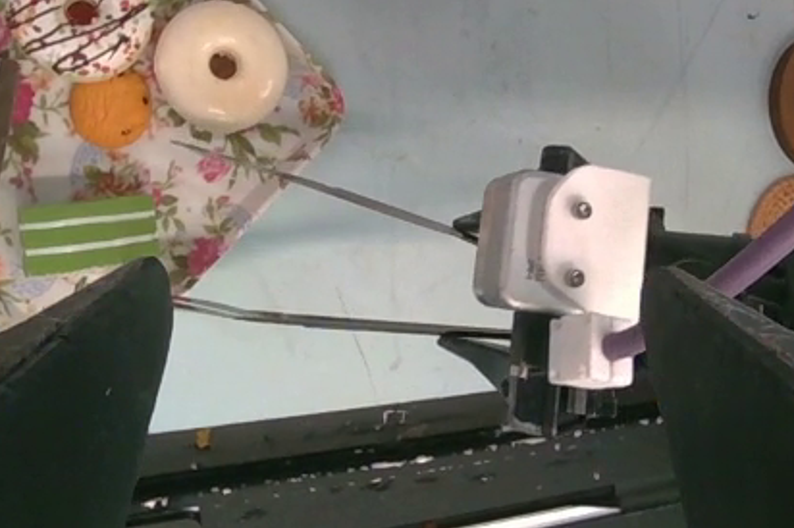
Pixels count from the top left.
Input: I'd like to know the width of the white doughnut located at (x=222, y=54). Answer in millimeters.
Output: It measures about 68 millimeters.
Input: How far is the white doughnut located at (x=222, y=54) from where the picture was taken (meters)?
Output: 0.443 meters or so.
